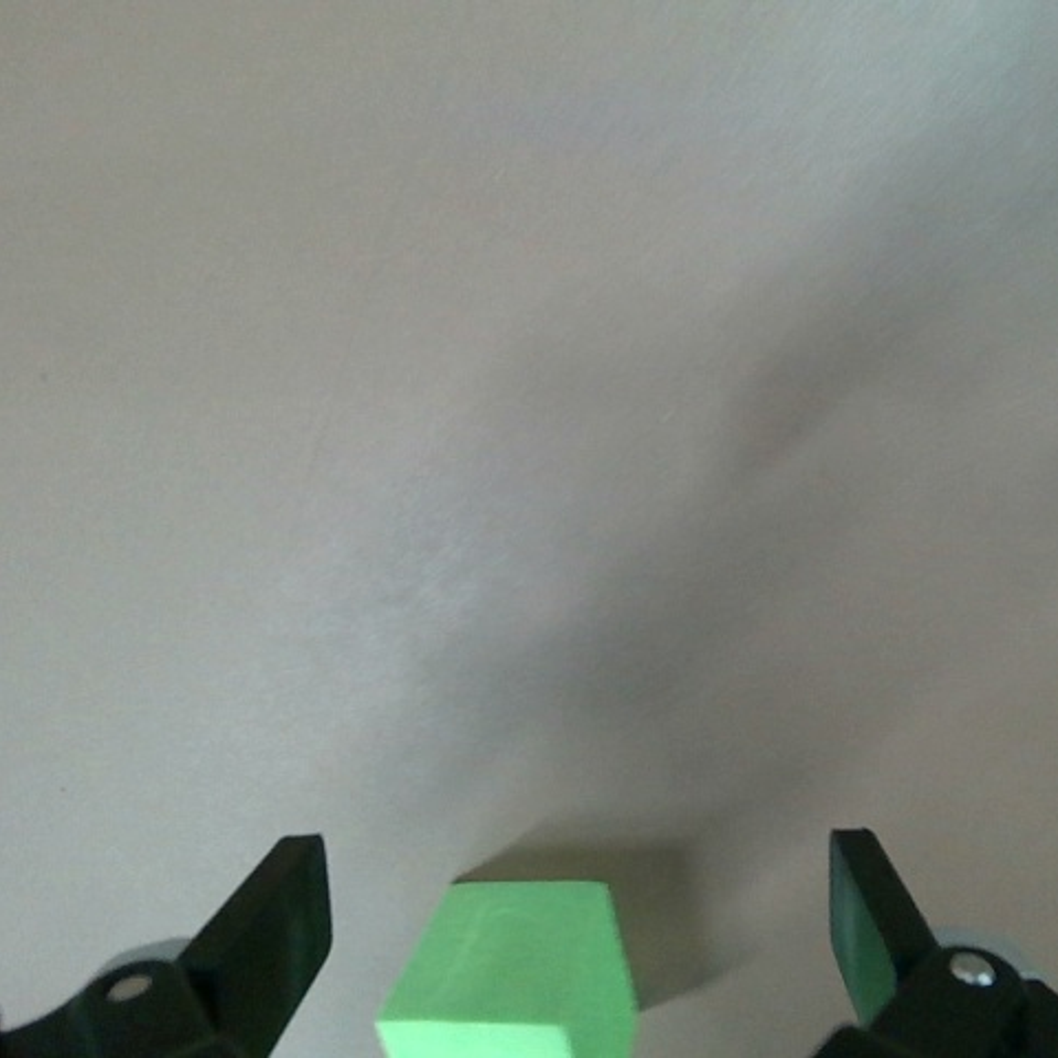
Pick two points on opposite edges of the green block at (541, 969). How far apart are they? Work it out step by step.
True size ≈ 7.5 cm
Endpoints: (406, 969), (627, 969)
Apparent size = 627 − 406 = 221 px
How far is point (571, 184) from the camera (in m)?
0.22
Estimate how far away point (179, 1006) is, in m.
0.10
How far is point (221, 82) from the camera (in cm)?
22.7
